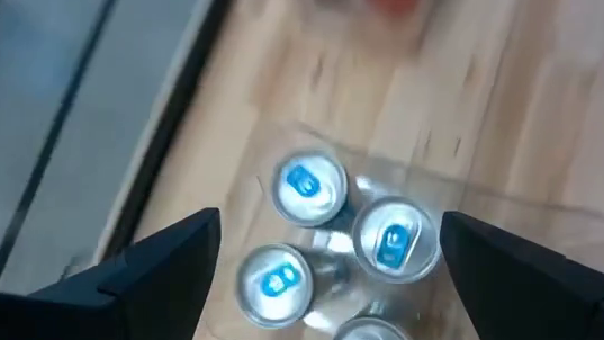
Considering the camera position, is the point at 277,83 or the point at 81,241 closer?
the point at 277,83

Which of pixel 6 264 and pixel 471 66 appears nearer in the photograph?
pixel 471 66

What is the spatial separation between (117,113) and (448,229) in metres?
1.706

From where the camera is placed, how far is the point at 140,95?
1.564 m

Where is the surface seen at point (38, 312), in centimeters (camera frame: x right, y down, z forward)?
(-3.1, 1.7, 4.2)

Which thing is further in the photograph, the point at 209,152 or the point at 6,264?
the point at 6,264

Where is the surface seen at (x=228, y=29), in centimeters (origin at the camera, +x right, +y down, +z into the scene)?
(-9.1, -17.4, 44.9)

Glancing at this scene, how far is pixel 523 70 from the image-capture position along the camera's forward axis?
0.343 meters

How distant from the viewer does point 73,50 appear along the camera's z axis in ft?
5.786

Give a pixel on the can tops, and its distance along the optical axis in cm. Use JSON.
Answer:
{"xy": [309, 185], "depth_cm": 23.4}

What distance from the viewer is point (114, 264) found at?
0.071 m

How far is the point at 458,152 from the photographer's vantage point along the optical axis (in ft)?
1.130

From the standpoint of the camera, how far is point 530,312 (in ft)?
0.237

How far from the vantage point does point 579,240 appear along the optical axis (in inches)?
11.92

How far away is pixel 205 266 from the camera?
9.4cm

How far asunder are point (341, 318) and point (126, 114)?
4.918 feet

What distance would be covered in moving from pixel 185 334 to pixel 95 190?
65.36 inches

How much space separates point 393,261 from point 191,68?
34.3 centimetres
